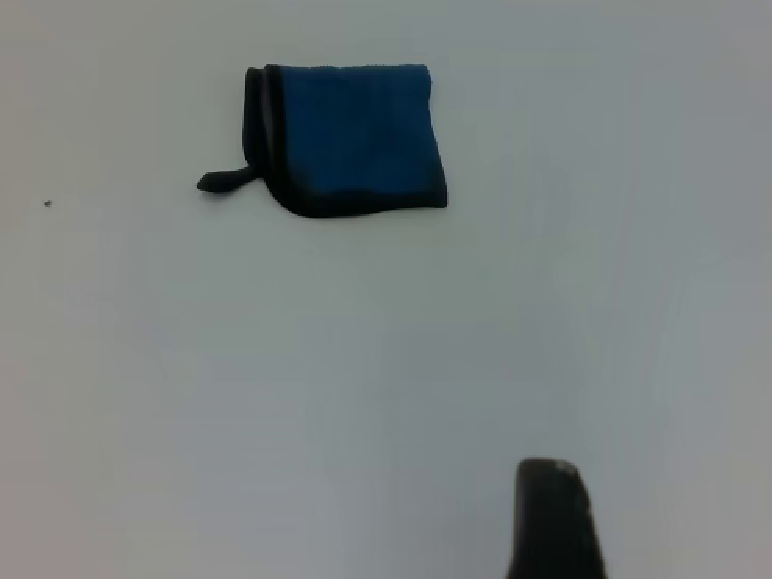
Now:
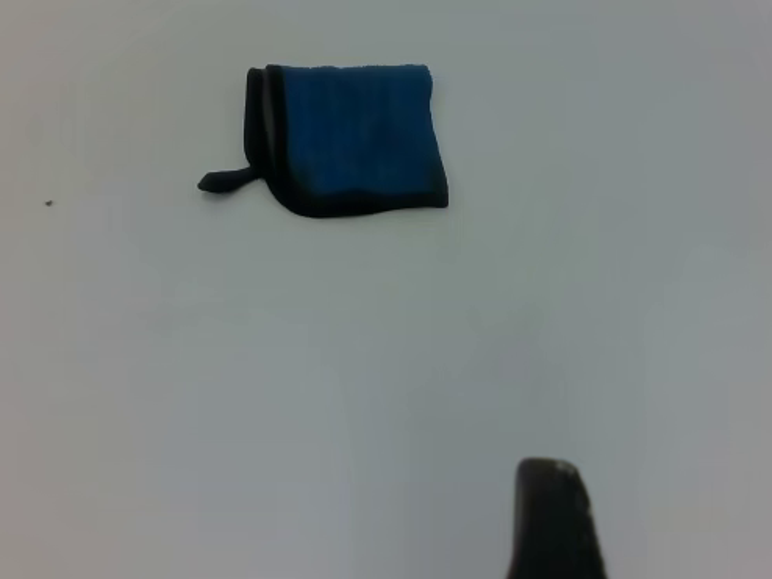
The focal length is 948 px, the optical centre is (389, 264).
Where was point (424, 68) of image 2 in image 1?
[423, 67]
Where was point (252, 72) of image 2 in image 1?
[251, 72]
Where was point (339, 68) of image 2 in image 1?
[338, 67]
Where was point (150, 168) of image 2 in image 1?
[149, 168]
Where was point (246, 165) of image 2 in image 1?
[245, 165]
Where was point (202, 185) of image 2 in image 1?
[200, 185]
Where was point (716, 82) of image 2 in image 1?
[715, 81]
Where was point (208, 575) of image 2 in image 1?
[207, 576]
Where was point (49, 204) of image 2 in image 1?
[46, 203]
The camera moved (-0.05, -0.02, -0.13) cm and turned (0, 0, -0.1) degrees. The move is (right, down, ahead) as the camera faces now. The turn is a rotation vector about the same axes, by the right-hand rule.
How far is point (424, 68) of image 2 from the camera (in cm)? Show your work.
Match in image 1: (423, 67)
Lens distortion: small
Corrected for the turn = (423, 67) rotated by (0, 0, 0.1) degrees = (423, 67)
Parallax in x = 423 − 424 = -1 px, too small to triangulate
Depth ≈ 62.1 cm
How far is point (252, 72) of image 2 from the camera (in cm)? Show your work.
Match in image 1: (251, 72)
Lens distortion: small
Corrected for the turn = (251, 72) rotated by (0, 0, 0.1) degrees = (251, 72)
Parallax in x = 251 − 252 = -1 px, too small to triangulate
Depth ≈ 60.0 cm
